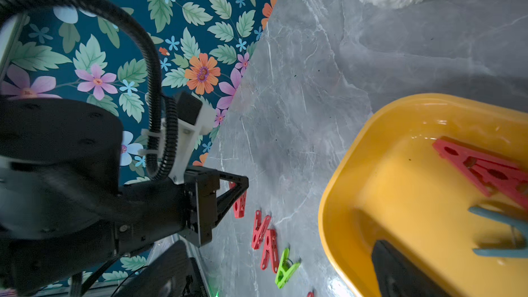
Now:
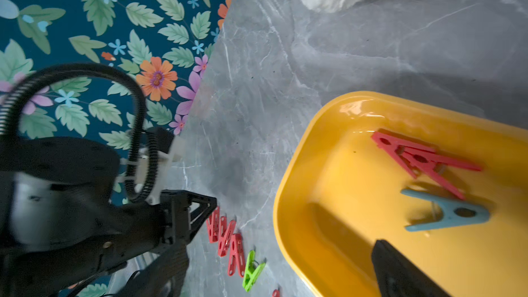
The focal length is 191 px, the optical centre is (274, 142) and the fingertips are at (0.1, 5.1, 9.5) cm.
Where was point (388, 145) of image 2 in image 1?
[454, 156]
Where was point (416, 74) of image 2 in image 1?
[495, 77]
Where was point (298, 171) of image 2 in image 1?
[347, 173]
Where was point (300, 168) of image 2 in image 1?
[349, 170]
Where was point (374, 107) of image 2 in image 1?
[441, 111]
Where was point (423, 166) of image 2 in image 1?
[501, 184]
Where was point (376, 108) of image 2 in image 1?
[444, 113]
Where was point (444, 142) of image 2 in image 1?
out of view
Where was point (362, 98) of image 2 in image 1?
[431, 100]
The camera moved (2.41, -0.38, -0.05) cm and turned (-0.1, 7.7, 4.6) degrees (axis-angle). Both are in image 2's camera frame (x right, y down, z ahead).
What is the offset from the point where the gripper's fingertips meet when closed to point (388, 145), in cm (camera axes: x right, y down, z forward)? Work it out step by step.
In image 1: (454, 156)
Lens distortion: small
With the camera's turn undone = (454, 156) rotated by (0.1, -7.7, -4.6) degrees = (411, 142)
Shift in x = 411 - 388 = 23 px
Pixels from centre = 411 - 274 = 137 px
Depth = (focal length * move right - pixels from centre * move ahead) / shift = (191 * 2.41 - 137 * (-0.05)) / 23 = (460.31 - (-6.85)) / 23 = 467.16 / 23 = 20.3 cm
Right of the camera = (x - centre x) * depth / focal length = (388 - 274) * 20.3 / 191 = 12.1 cm
Down from the camera = (y - centre y) * depth / focal length = (145 - 142) * 20.3 / 191 = 0.3 cm
Offset = (right, down, depth) - fingertips = (12.1, 0.3, 20.3) - (0.1, 5.1, 9.5) = (12.0, -4.8, 10.8) cm
If I closed now, would that point be between the fingertips? no
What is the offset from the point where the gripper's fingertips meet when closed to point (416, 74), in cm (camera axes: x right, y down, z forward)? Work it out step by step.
In image 1: (495, 77)
Lens distortion: small
With the camera's turn undone = (495, 77) rotated by (0.1, -7.7, -4.6) degrees = (438, 70)
Shift in x = 438 - 416 = 22 px
Pixels from centre = 438 - 274 = 164 px
Depth = (focal length * move right - pixels from centre * move ahead) / shift = (191 * 2.41 - 164 * (-0.05)) / 22 = (460.31 - (-8.2)) / 22 = 468.51 / 22 = 21.3 cm
Right of the camera: about 15.9 cm
Down from the camera: about -7.1 cm
Offset = (right, down, depth) - fingertips = (15.9, -7.1, 21.3) - (0.1, 5.1, 9.5) = (15.8, -12.2, 11.8) cm
If I closed now, would that point be between the fingertips? no
